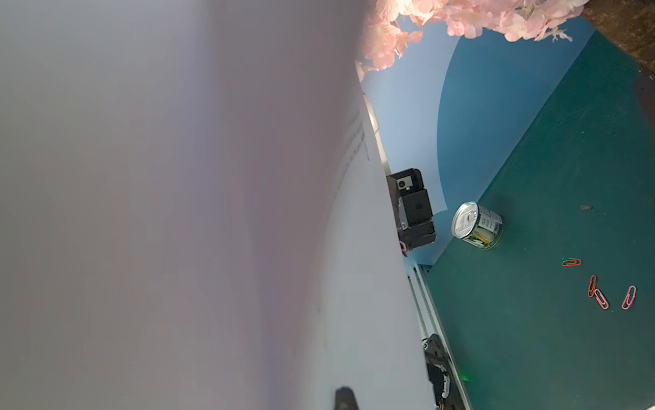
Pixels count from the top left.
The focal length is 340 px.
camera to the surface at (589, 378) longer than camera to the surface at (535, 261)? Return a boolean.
false
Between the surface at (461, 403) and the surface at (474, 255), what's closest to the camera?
the surface at (461, 403)
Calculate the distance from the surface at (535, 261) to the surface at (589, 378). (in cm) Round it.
19 centimetres
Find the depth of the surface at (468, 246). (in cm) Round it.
76 centimetres
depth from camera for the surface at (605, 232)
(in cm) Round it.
48 centimetres
